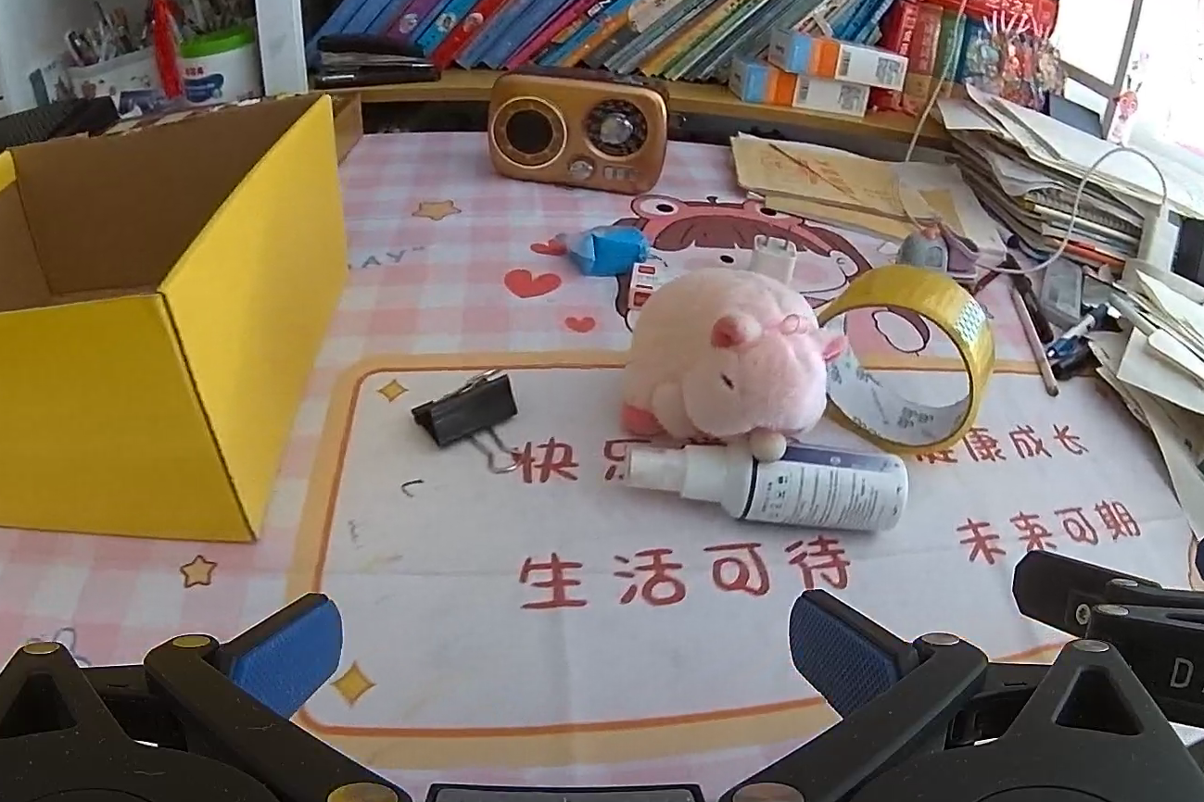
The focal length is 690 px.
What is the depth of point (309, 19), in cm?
55.9
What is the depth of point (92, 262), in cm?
37.7
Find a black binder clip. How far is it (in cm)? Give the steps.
Pixel: (467, 408)
Opposite edges: (457, 389), (500, 474)
Size in the image = √((500 − 457)² + (474 − 389)²) = 95 px
True size ≈ 4.2 cm
Depth = focal length × true size ÷ size in the image = 690 × 4.2 ÷ 95 = 30.5 cm
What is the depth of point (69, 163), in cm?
32.8
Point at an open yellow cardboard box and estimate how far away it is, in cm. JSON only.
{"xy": [76, 339], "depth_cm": 18.0}
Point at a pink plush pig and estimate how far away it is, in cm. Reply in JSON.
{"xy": [729, 357], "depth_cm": 24.1}
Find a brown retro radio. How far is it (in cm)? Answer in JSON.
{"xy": [578, 131], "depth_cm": 48.3}
